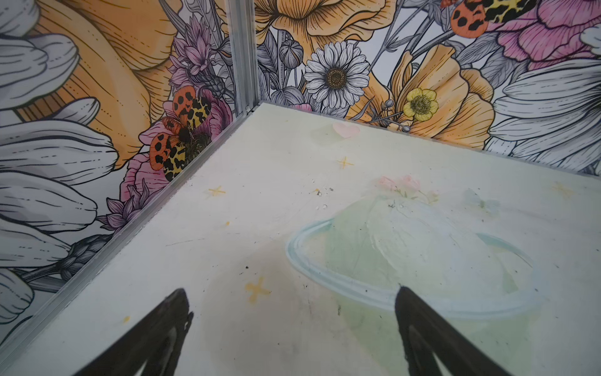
How far is pixel (351, 67) away from pixel (487, 157)? Answer in millimetres.
Approximately 285 millimeters
Report the depth value at pixel (244, 211). Answer in millimetres.
Approximately 267 millimeters
which one is more distant pixel (487, 157) or pixel (209, 165)
Pixel (487, 157)
Can you tell how far pixel (491, 164) is from the camera? Answer in millimetres.
Approximately 357 millimeters
What distance separates pixel (120, 49) from the camera? Answer in millimetres.
Approximately 238 millimeters
Which lies at the greater depth: pixel (351, 67) or pixel (132, 281)?
Pixel (351, 67)
Report the point-to-point distance between pixel (209, 165) and pixel (120, 49). Answer in millimetres.
Approximately 158 millimeters
